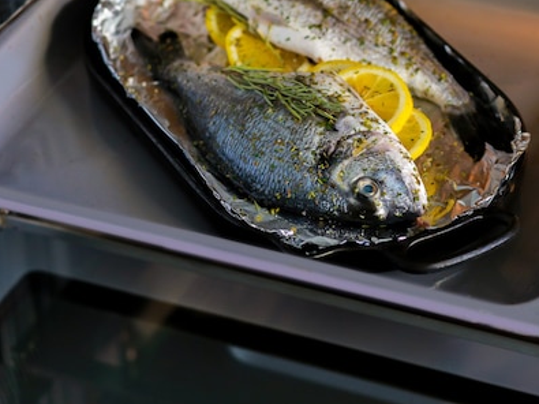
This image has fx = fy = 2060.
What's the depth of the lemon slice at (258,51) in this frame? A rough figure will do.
157 cm.

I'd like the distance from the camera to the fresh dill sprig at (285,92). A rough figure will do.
147 cm.

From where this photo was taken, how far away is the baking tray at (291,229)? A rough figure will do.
140 cm.

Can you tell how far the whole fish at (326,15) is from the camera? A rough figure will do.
157 cm.

